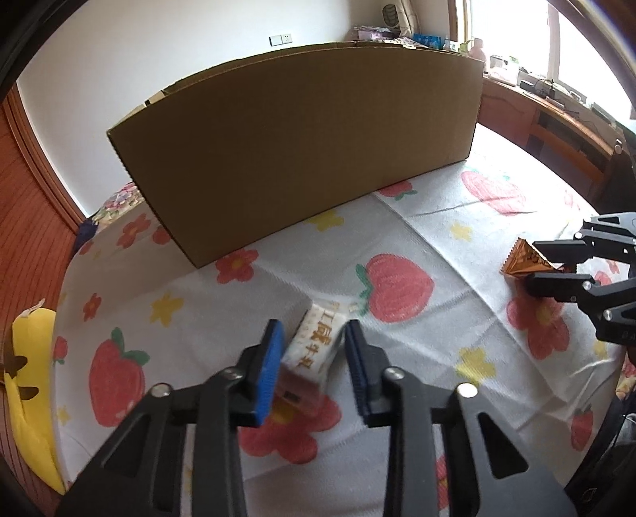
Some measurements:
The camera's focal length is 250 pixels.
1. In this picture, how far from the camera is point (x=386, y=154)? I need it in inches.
6.8
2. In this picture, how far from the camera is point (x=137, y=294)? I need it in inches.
6.5
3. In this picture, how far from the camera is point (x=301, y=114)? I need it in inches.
4.7
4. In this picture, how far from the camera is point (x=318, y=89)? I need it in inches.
4.4
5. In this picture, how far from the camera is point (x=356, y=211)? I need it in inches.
7.3
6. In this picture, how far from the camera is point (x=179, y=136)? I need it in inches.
3.9
